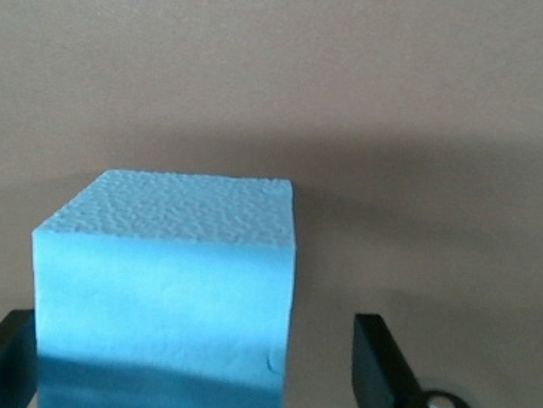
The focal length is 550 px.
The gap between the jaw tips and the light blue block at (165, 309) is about 5 cm.
